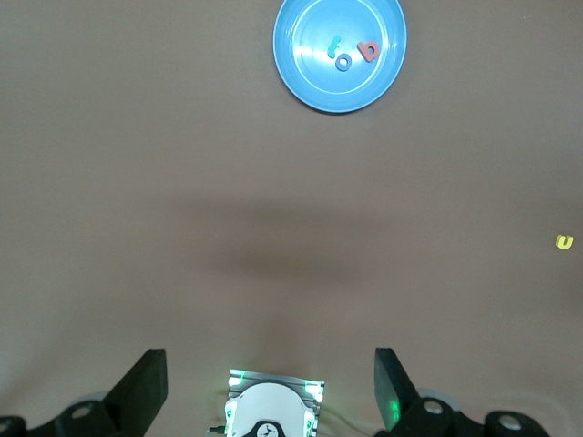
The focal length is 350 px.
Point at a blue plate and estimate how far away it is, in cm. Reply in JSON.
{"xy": [319, 34], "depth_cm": 52.9}
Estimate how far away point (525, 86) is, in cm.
55.3
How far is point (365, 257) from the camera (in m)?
0.64
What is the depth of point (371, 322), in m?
0.68
